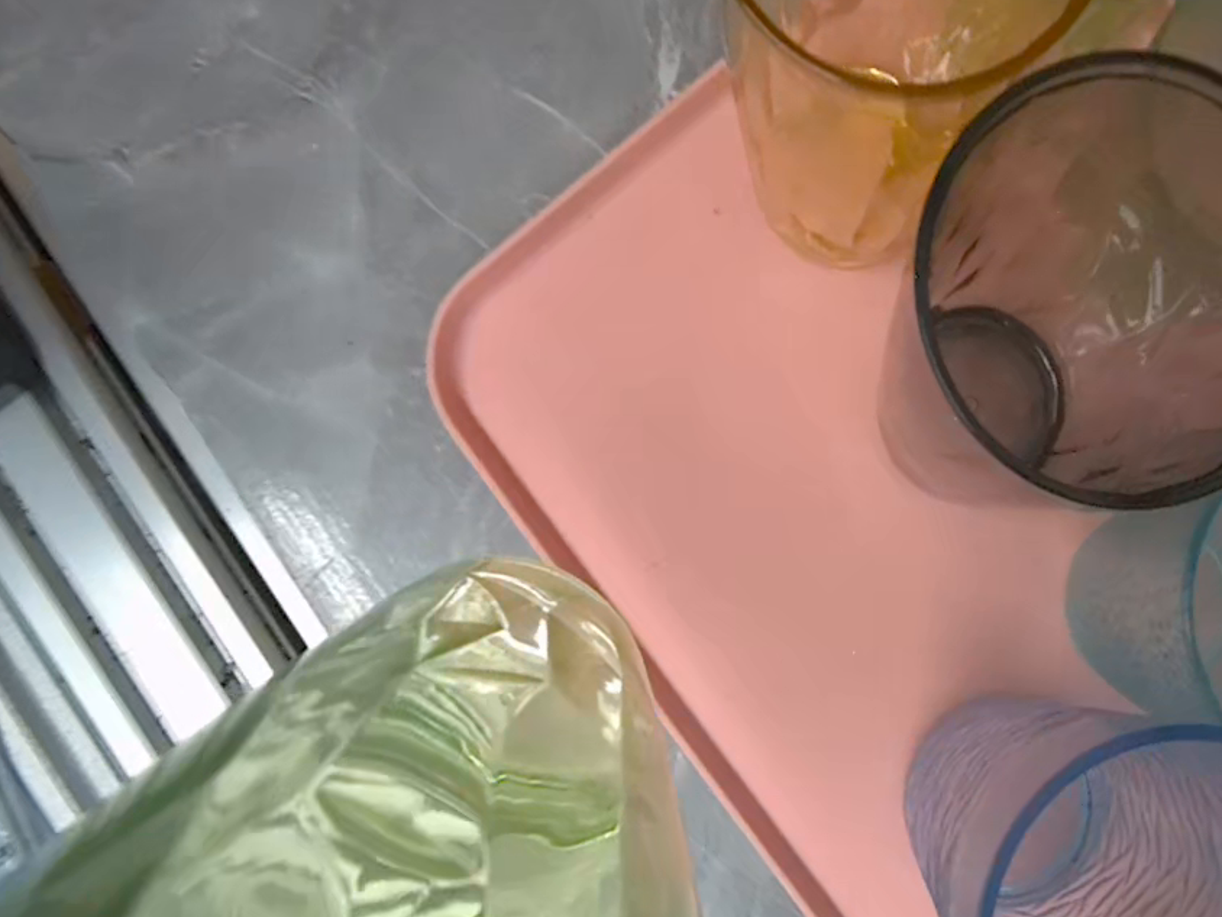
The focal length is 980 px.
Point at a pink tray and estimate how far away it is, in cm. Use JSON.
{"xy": [652, 362], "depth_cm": 32.8}
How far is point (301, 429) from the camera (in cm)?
33.1
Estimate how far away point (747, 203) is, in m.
0.329
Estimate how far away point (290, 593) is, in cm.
32.9
